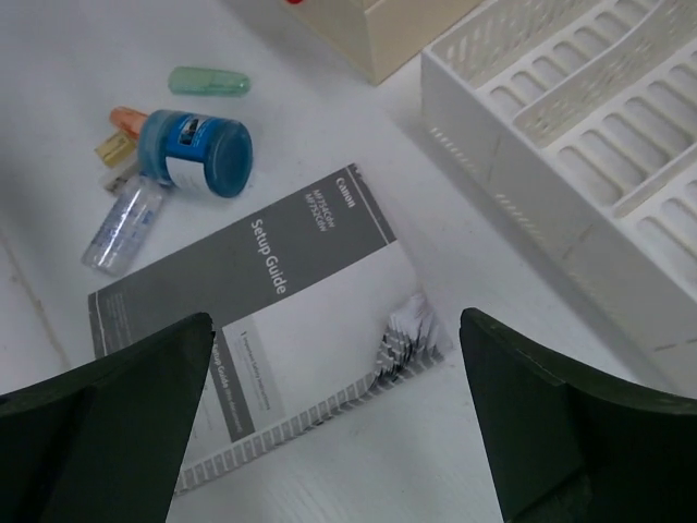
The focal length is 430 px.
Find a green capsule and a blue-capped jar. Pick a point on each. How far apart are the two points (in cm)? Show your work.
Green capsule: at (209, 81), depth ≈ 41.8 cm
Blue-capped jar: at (196, 153), depth ≈ 33.1 cm
Difference in the image plane ≈ 9.5 cm
Depth difference = 41.8 − 33.1 = 8.7 cm
Distance = √(difference in the image plane² + depth difference²) = √(9.5² + 8.7²) = 12.9 cm
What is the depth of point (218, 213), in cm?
38.1
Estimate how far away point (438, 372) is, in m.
0.309
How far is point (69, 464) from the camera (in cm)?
7.2
